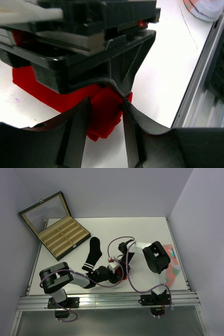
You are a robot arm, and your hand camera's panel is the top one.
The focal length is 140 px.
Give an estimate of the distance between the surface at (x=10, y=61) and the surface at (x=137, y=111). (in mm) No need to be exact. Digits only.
88
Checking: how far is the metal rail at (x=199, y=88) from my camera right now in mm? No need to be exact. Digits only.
233
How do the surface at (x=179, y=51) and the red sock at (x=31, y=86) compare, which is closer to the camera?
red sock at (x=31, y=86)
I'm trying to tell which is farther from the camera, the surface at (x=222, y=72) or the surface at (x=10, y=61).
surface at (x=222, y=72)
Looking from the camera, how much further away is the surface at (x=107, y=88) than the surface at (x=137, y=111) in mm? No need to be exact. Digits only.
56
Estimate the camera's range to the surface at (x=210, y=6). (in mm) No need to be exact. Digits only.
266
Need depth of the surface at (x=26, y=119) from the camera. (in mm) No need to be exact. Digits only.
148
